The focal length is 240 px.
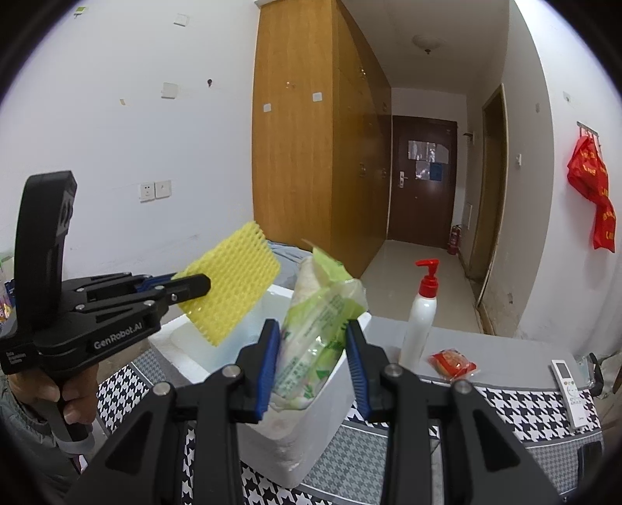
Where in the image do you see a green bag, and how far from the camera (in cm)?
(319, 323), 10.6 cm

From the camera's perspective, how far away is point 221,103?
3.693 feet

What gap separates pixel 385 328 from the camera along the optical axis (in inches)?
18.87

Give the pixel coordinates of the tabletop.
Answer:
(517, 404)

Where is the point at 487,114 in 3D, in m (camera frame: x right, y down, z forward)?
(1.873, -1.589, 1.617)

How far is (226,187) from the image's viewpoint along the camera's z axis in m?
1.361

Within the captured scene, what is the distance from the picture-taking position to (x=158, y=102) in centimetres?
77.7

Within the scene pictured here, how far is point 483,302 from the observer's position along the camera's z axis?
5.544ft

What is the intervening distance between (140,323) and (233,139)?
1505mm

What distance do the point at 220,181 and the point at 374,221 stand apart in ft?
6.268

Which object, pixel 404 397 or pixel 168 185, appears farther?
pixel 168 185

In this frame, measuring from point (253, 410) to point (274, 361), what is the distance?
33 millimetres

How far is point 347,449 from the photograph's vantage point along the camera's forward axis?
234mm

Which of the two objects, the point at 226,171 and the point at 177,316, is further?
the point at 226,171

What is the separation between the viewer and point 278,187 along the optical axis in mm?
1502

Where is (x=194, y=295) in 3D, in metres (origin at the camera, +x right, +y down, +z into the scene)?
(-0.093, 0.025, 0.172)

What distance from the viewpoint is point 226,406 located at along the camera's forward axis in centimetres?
6.1

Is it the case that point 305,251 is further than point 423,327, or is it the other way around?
point 305,251

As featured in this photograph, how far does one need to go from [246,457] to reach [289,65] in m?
1.781
